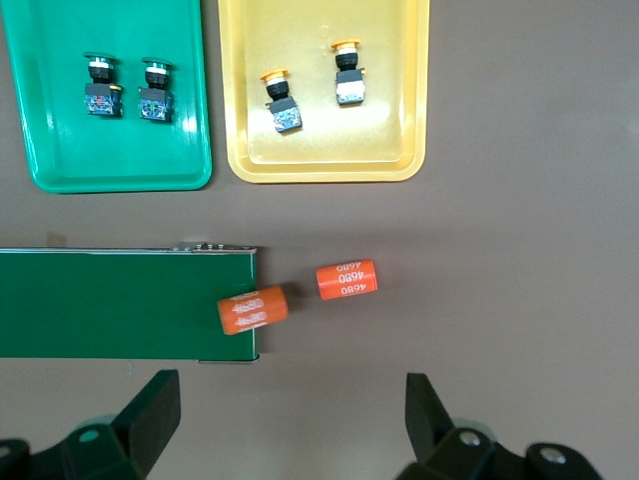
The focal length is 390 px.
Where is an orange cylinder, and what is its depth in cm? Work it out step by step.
Pixel: (250, 310)
Edge pixels: (221, 319), (286, 300)
Apparent span = sqrt((286 - 221)**2 + (319 - 300)**2) = 68 px
Actual span ~ 8.6 cm
Distance from the camera = focal length * actual span / apparent span = 390 * 8.6 / 68 = 49.3 cm
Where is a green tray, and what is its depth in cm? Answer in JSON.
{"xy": [78, 152], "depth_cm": 54.5}
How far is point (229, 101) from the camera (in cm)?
51.2
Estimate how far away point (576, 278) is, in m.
0.57
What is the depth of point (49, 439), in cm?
63.3
